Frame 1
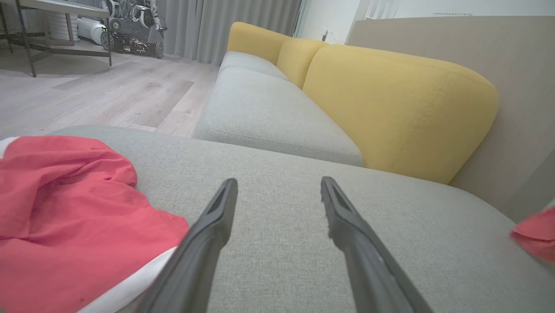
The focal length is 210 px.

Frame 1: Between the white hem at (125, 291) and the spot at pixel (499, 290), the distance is 44.8 cm.
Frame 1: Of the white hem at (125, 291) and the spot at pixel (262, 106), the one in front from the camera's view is the white hem at (125, 291).
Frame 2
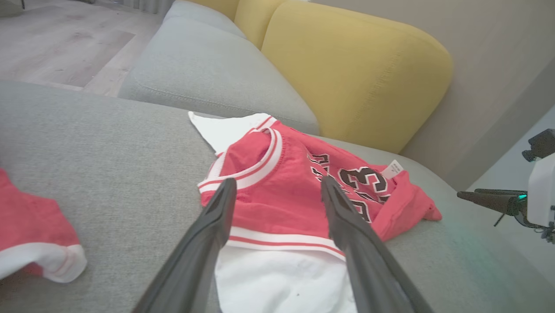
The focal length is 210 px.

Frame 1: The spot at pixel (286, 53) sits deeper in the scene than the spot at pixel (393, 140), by 149.8 cm.
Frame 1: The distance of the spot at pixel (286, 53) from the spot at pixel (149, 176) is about 224.5 cm.
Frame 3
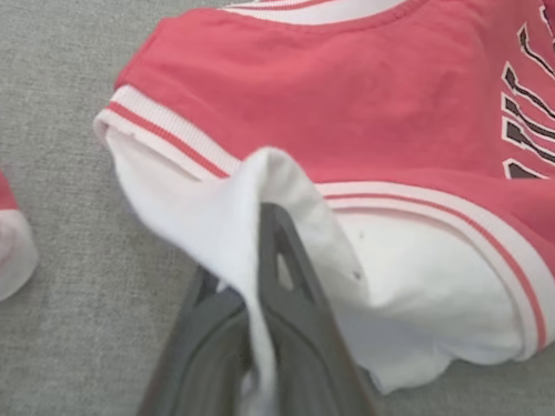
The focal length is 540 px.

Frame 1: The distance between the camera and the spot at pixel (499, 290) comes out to 27.7 cm.
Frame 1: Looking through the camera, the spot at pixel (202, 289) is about 6.3 cm away.
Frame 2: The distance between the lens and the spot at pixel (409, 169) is 54.9 cm.
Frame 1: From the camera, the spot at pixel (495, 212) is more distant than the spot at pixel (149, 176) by 24.3 cm.
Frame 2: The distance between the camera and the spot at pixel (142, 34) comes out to 192.3 cm.
